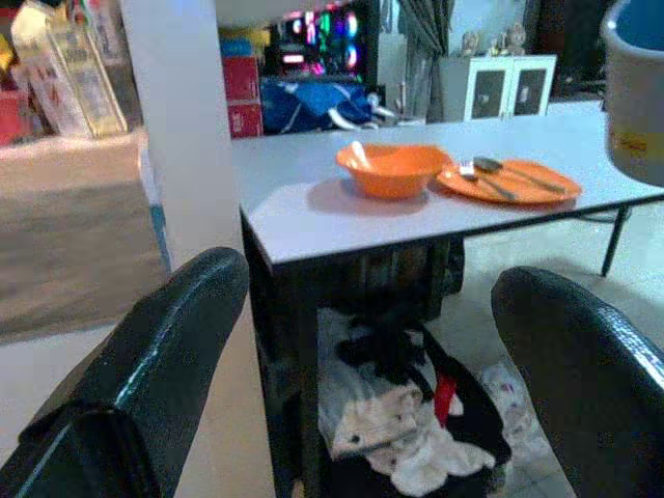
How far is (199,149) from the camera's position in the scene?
0.487 metres

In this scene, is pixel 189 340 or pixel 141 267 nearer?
pixel 189 340

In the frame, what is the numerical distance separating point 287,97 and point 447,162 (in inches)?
25.06

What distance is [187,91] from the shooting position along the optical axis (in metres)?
0.454

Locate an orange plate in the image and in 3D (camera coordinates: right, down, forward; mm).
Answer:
[512,182], at (286, -107, 679)

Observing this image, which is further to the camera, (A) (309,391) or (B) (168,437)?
(A) (309,391)

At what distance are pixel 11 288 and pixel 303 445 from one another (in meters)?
0.462

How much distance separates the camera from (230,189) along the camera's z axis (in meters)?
0.522

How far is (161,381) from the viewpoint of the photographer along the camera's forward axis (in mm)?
64

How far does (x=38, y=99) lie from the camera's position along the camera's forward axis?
719mm

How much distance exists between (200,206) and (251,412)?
389 mm

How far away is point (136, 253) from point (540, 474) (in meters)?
0.972

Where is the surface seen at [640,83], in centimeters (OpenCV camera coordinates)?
(14.5, -7.9, 19.9)

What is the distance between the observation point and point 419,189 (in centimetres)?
61.3

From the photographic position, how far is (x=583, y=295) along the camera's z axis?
0.262 ft

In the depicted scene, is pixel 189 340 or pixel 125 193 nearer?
pixel 189 340

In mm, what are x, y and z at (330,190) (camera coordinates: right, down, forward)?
(-8, -93, 678)

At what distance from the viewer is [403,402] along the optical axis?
83.2 cm
